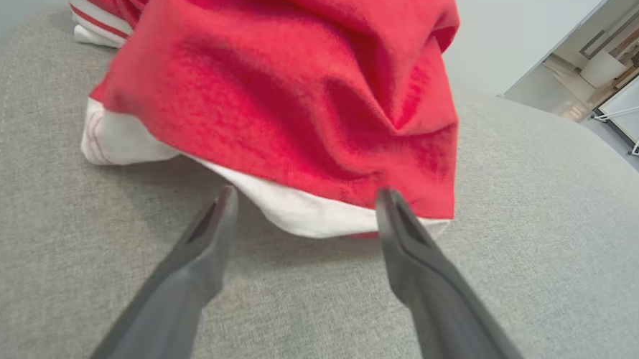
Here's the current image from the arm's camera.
estimated depth of the spot at (293,73): 4.3 in
the spot at (53,281) camera range: 5.1 in
the spot at (184,9) distance from lens: 4.3 in
